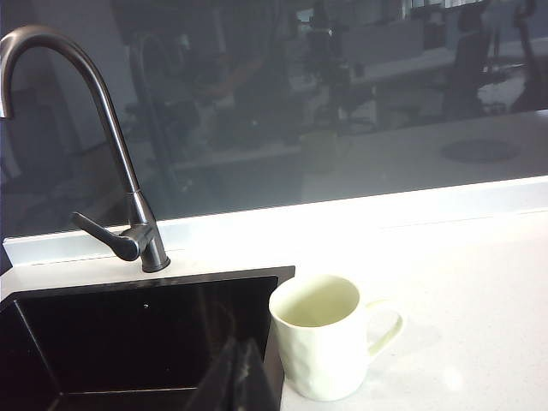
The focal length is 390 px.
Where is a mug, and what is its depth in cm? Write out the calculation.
Pixel: (325, 347)
Opposite edges: (273, 292), (368, 365)
Apparent size = √((368 − 273)² + (365 − 292)²) = 120 px
Actual size ≈ 11.5 cm
Distance from the camera = focal length × actual size ÷ apparent size = 390 × 11.5 ÷ 120 = 37.4 cm
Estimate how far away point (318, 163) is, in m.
0.68
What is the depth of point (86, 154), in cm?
70.5
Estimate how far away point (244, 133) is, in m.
0.67
